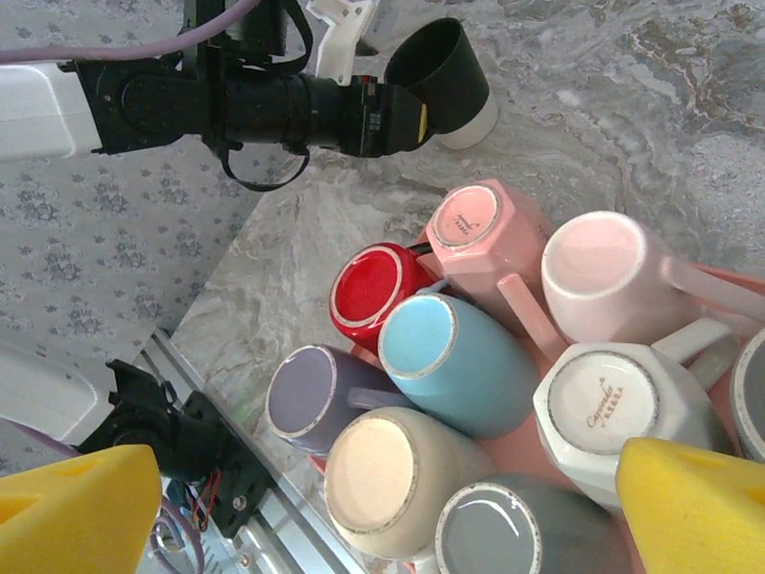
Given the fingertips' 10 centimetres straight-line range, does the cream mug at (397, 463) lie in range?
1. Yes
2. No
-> 2
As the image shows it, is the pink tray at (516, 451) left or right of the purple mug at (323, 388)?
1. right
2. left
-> 1
